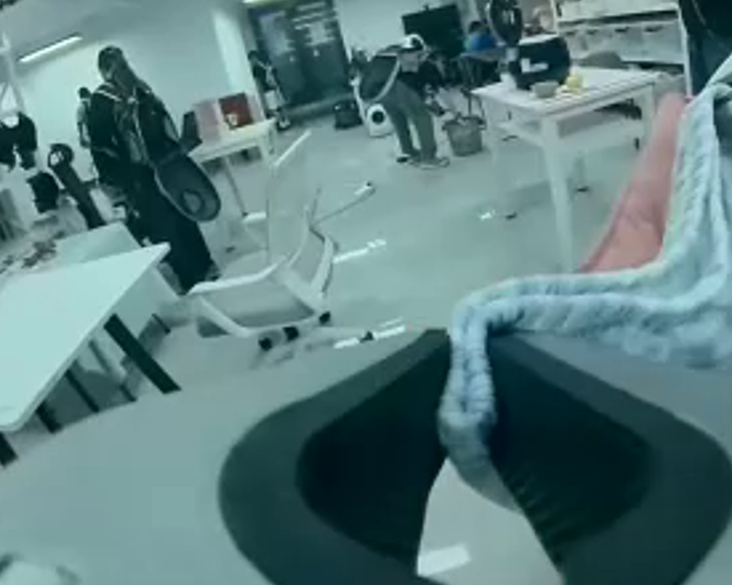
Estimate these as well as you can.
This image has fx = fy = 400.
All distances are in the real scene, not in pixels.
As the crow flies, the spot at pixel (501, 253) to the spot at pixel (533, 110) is 0.88 m.
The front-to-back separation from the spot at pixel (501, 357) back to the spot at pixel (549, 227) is 1.96 m.
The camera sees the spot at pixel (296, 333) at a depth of 1.78 m.
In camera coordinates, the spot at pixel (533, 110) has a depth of 1.30 m.
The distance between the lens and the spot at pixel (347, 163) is 4.30 m.
